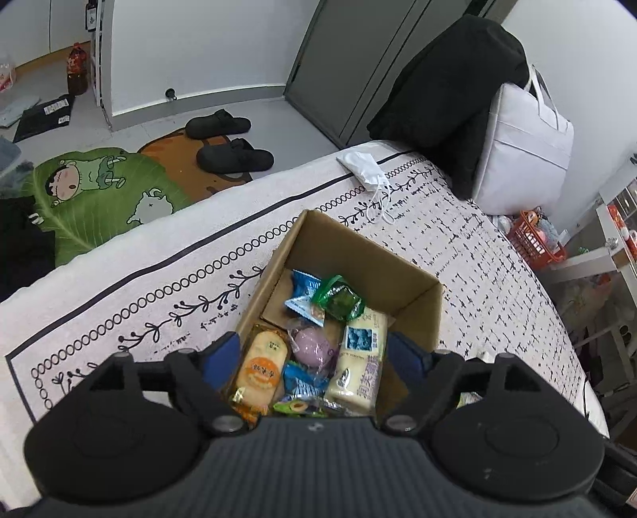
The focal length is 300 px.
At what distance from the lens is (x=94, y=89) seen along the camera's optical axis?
0.908 meters

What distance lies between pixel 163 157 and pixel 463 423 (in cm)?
112.1

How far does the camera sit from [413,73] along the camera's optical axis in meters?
0.487

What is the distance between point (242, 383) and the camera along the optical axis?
218 millimetres

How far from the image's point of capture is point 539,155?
47.9cm

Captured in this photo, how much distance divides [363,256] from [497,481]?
0.817ft

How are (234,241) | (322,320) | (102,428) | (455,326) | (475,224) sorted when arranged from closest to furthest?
(102,428) → (322,320) → (234,241) → (455,326) → (475,224)

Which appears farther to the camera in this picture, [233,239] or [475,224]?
[475,224]

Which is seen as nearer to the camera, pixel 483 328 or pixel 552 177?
pixel 483 328

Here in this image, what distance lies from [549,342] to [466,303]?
0.246 m

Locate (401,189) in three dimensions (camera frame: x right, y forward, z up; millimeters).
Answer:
(149, 480, 131)

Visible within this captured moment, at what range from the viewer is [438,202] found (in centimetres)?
50.5

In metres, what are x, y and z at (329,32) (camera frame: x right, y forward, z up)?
(0.067, 1.043, 1.067)

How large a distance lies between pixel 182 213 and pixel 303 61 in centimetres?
132.2

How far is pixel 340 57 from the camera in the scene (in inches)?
42.29

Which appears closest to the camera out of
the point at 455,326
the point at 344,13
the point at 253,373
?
the point at 253,373

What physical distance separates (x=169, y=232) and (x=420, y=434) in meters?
0.320

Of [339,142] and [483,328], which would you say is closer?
[483,328]

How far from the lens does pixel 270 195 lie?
1.248 feet

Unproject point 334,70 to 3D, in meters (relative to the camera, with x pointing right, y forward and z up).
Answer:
(0.088, 1.134, 0.888)

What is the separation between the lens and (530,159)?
47.9 centimetres

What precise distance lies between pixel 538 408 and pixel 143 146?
1.210 metres

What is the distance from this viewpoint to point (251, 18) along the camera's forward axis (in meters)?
0.884
